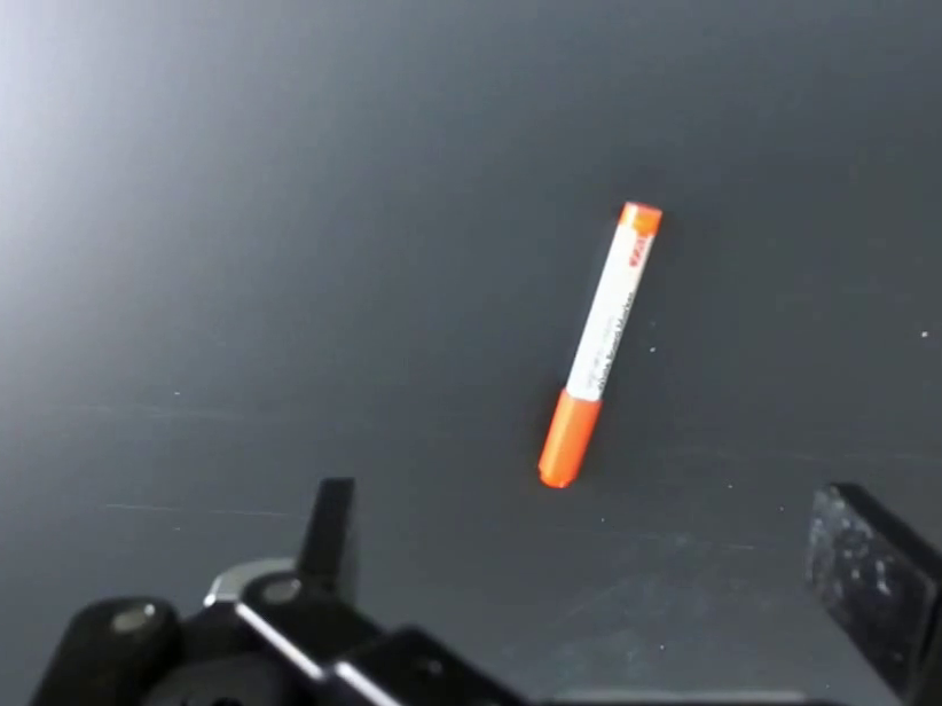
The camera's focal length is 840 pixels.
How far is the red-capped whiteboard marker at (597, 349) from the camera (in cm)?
40.7
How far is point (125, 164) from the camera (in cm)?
38.7
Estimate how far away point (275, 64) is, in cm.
36.3
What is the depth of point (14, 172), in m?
0.39
